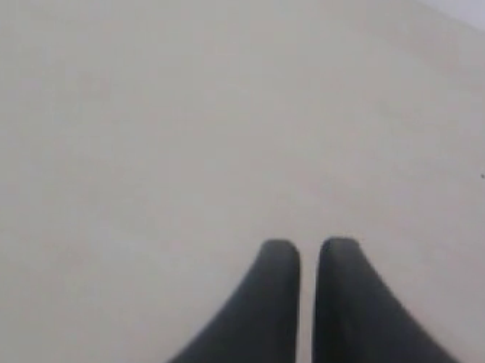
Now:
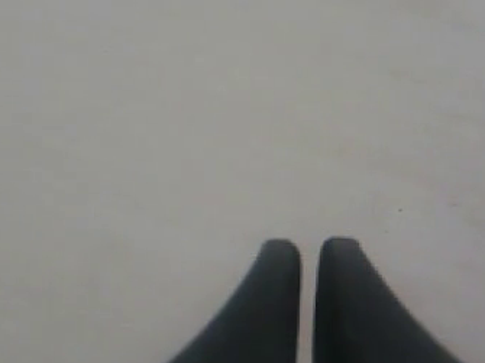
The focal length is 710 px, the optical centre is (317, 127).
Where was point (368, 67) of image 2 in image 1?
[361, 95]
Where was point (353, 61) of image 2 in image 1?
[348, 87]
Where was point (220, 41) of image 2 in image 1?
[218, 40]
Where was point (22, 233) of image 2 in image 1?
out of view
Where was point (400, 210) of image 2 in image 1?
[370, 251]
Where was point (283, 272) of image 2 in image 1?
on the gripper
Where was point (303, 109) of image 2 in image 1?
[290, 127]
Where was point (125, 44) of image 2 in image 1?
[121, 24]
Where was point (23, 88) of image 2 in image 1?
[8, 51]
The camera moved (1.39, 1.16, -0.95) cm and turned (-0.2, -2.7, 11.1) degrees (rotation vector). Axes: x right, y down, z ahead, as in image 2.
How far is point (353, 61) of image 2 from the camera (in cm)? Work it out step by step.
Same point in image 1: (348, 87)
Lens distortion: small
With the camera's turn undone = (348, 87) rotated by (0.2, 2.7, -11.1) degrees = (373, 76)
Disparity in x = 373 - 353 = 20 px
Pixels from centre = 373 - 317 = 56 px
Depth = (focal length × move right - pixels from centre × move ahead) / disparity = (710 × 1.39 - 56 × (-0.95)) / 20 = (986.9 - (-53.2)) / 20 = 1040.1 / 20 = 52.0 cm
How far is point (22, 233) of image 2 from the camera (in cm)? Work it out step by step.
Same point in image 1: out of view, so can't triangulate
Estimated depth ≈ 34.8 cm
